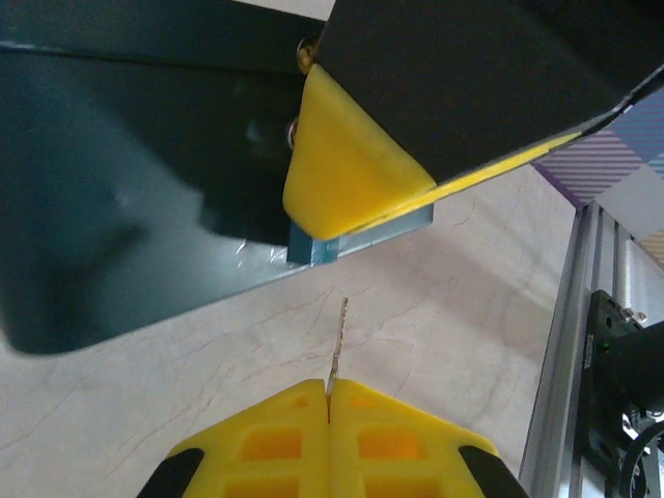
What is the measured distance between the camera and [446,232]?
0.349m

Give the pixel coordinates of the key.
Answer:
[340, 336]

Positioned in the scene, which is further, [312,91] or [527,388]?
[527,388]

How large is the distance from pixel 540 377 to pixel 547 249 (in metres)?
0.167

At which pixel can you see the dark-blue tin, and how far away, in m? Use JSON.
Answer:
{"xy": [126, 208], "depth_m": 0.083}

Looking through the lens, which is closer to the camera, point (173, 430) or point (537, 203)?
point (173, 430)

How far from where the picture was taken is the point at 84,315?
3.20 inches

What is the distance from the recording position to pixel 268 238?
0.107 m

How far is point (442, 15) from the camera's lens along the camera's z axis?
61 mm

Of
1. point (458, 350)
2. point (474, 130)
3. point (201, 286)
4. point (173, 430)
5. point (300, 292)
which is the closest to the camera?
point (474, 130)

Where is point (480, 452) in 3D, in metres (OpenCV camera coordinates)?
(0.024, 0.031, 0.062)

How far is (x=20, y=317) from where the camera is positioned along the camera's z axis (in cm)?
7.6

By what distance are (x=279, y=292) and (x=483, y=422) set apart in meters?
0.154

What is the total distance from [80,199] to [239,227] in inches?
1.38

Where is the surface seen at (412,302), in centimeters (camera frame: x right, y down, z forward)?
(6.0, 3.6, 28.3)

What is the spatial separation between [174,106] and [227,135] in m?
0.013

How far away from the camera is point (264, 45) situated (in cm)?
9.5

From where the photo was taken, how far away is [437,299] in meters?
0.297

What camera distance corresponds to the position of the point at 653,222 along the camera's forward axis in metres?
0.556
